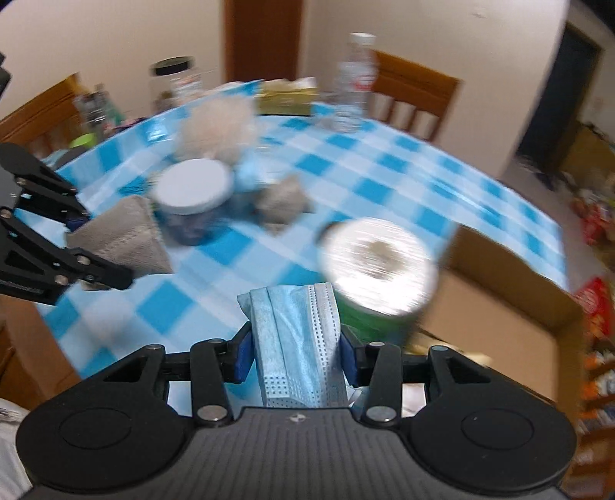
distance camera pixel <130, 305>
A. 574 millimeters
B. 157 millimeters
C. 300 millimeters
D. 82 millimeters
C. 300 millimeters
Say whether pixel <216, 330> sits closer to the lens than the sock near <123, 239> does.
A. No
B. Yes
A. No
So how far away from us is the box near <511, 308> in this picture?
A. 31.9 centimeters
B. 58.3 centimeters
A. 31.9 centimeters
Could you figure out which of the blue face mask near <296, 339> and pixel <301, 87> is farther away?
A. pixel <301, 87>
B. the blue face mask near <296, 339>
A. pixel <301, 87>
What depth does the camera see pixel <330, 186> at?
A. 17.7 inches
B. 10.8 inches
A. 17.7 inches
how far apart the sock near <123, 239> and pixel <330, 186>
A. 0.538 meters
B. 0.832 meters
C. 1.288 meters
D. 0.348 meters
D. 0.348 meters
